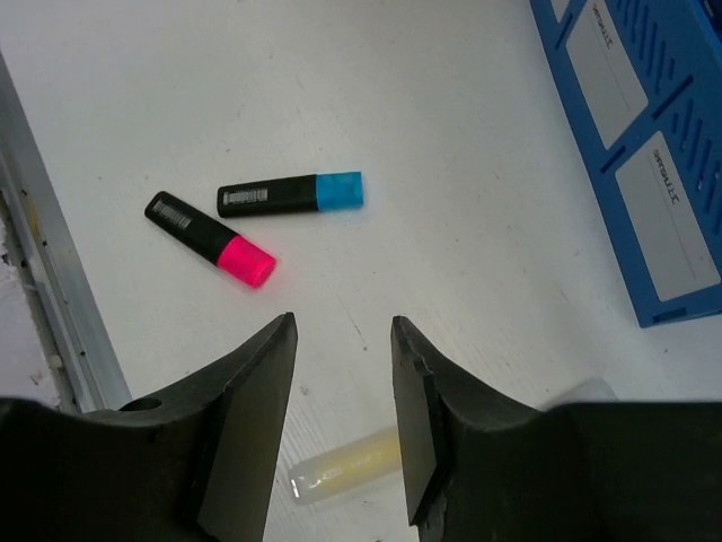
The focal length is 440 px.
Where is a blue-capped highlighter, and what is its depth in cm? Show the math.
Position in the image: (329, 191)
Edges: (216, 200), (363, 189)
Size in pixels = √((363 - 216)² + (200 - 189)²) = 147 px
Real size ≈ 10.6 cm
Distance = focal length × real size / size in pixels = 440 × 10.6 / 147 = 31.7 cm
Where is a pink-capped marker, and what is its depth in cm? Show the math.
Position in the image: (227, 248)
Edges: (200, 253), (219, 223)
Size in pixels = √((219 - 200)² + (253 - 223)²) = 36 px
Real size ≈ 2.5 cm
Distance = focal length × real size / size in pixels = 440 × 2.5 / 36 = 30.6 cm
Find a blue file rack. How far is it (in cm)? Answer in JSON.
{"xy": [652, 155], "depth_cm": 24.5}
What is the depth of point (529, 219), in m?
0.310
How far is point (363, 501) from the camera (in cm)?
27.1
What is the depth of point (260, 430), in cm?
10.1
